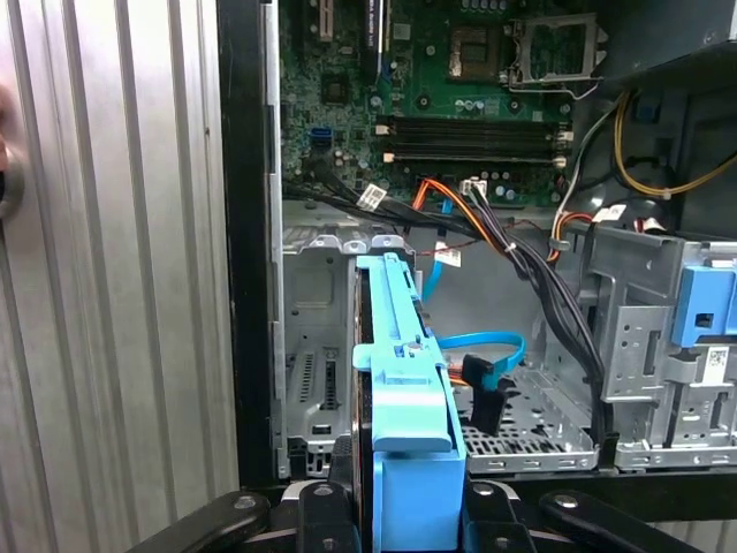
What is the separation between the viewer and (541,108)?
14.69 inches

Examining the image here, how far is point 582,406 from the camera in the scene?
13.89 inches

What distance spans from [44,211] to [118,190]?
6.5 cm

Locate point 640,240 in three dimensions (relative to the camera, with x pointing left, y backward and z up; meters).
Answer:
(-0.171, -0.282, 0.026)

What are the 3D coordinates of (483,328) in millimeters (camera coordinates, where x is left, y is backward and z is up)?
(-111, -433, -45)

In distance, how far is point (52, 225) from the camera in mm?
385

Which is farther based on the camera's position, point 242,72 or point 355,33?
point 355,33

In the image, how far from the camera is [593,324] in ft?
1.375

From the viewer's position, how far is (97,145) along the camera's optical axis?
374 mm

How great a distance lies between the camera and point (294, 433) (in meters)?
0.273

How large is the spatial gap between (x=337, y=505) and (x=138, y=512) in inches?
17.56

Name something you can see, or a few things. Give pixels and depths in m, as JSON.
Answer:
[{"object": "disk", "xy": [397, 358], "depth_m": 0.120}, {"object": "cage", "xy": [313, 334], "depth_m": 0.417}]

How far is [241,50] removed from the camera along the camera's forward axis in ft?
0.673

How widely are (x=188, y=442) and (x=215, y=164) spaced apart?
0.867ft

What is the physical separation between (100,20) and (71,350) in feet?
0.918

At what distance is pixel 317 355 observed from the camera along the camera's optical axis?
0.403m

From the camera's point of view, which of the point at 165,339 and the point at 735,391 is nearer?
the point at 735,391

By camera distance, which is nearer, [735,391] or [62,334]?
[735,391]
